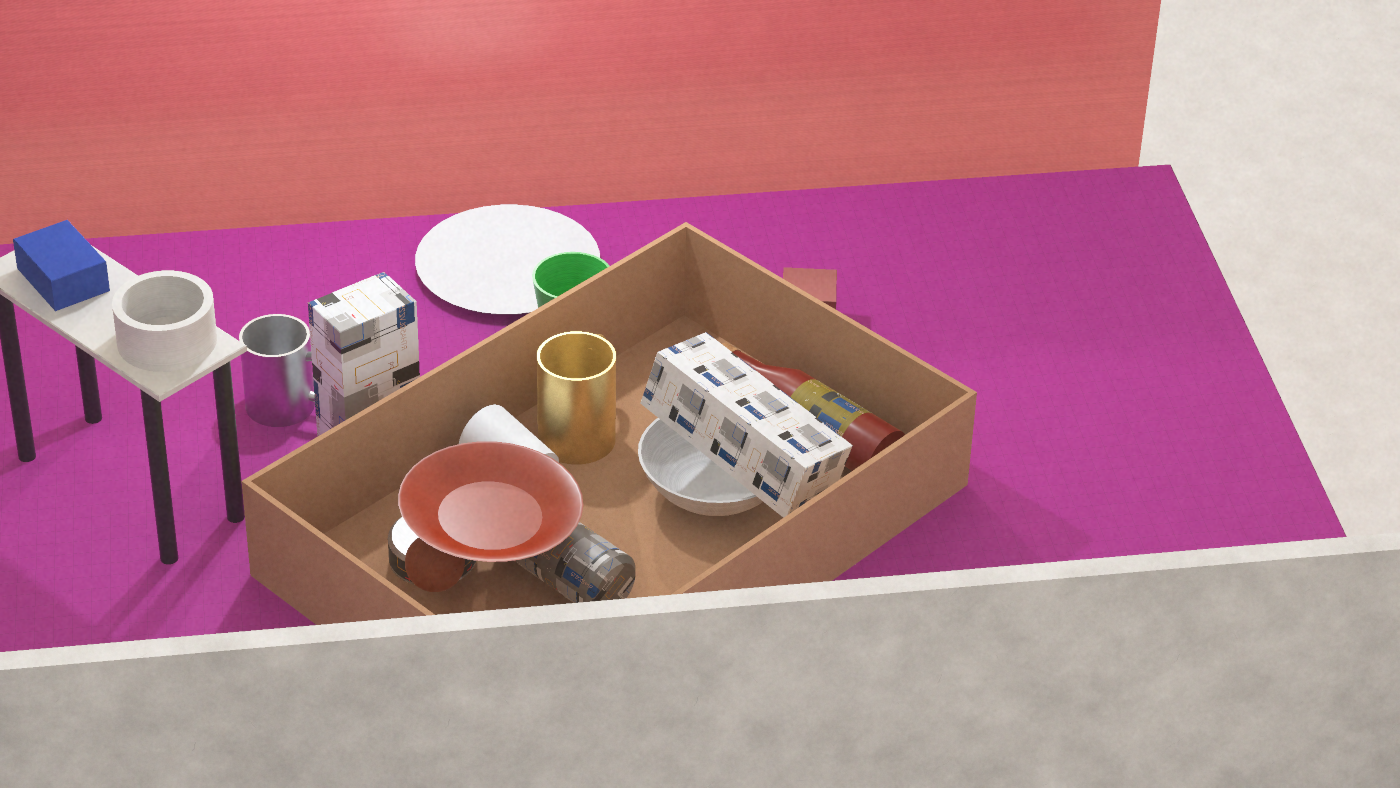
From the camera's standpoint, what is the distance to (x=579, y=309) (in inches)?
123.25

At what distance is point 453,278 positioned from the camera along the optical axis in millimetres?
3312

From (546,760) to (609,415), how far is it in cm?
63.8

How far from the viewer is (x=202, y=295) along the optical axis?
112.13 inches

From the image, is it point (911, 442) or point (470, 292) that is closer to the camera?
point (911, 442)

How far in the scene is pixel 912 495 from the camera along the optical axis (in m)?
2.997

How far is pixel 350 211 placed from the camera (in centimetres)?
356.6

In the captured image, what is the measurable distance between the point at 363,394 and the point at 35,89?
65.1cm

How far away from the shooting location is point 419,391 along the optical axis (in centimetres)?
299.6

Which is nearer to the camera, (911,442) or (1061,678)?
(1061,678)

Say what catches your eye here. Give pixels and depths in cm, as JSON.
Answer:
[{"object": "block", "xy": [61, 265], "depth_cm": 289.0}, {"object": "box", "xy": [744, 423], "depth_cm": 293.3}]

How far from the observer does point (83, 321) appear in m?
2.883

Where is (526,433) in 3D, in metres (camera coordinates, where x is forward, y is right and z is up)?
(3.023, -0.172, -0.039)

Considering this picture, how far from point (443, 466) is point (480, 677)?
1.755 feet

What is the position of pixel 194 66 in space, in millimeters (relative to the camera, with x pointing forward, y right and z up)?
(3411, -566, 367)

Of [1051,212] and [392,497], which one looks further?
[1051,212]

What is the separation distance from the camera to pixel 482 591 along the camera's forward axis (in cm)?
292.9

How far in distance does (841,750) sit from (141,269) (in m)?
1.156
